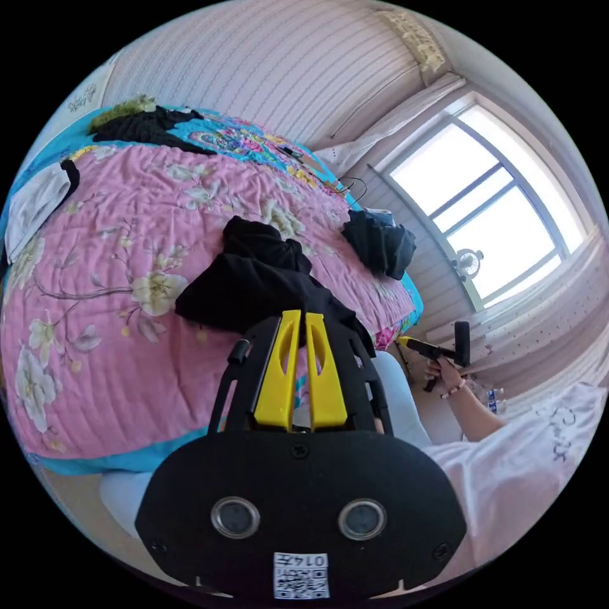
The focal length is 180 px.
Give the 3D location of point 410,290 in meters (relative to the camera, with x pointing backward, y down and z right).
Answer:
(-1.330, -0.170, 0.858)

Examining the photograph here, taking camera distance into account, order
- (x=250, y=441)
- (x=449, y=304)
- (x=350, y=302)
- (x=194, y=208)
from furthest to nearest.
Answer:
(x=449, y=304) > (x=350, y=302) > (x=194, y=208) > (x=250, y=441)

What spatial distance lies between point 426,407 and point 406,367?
78.3 cm

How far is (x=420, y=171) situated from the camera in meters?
1.828

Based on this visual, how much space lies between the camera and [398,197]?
78.26 inches

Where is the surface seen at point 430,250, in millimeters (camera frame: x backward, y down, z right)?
(-1862, -763, 1556)

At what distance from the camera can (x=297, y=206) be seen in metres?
0.806

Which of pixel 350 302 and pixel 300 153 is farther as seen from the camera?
pixel 300 153

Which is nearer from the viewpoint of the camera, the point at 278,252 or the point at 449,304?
the point at 278,252

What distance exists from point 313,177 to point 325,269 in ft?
3.792

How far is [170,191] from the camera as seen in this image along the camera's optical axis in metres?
0.390

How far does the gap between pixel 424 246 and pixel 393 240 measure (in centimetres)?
151.2

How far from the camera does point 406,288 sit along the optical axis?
1268 millimetres

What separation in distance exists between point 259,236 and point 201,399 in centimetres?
40.2

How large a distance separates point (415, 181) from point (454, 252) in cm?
121.1

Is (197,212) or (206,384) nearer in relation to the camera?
(206,384)

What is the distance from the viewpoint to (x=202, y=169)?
1.681 ft

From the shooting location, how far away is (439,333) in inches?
72.24

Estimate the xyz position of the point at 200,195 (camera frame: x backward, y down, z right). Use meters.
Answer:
(-0.467, -0.393, -0.362)

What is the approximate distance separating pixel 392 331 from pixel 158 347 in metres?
0.943

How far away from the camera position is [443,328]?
178.8cm

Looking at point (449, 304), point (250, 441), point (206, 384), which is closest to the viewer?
point (250, 441)

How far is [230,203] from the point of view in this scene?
550 mm
